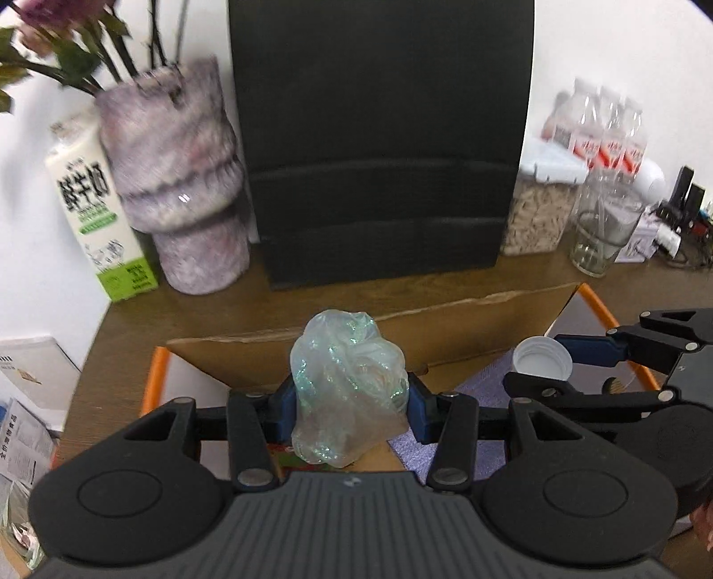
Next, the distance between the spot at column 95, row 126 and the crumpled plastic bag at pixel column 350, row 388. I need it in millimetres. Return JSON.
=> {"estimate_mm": 347}
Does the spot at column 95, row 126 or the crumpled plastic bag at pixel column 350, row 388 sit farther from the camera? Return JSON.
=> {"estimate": "spot at column 95, row 126"}
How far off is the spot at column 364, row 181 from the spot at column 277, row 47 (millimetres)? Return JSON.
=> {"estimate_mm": 142}
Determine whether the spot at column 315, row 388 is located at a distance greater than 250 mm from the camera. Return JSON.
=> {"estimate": false}
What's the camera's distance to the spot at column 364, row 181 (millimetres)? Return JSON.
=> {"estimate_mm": 287}
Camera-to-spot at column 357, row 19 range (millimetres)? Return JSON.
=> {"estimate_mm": 190}
